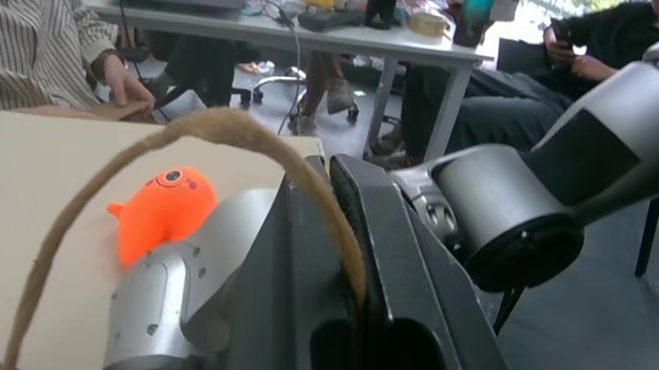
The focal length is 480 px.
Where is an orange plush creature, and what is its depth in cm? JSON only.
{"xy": [171, 206], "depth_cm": 43.1}
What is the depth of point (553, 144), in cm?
26.9
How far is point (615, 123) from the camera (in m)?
0.25
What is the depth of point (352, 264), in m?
0.06
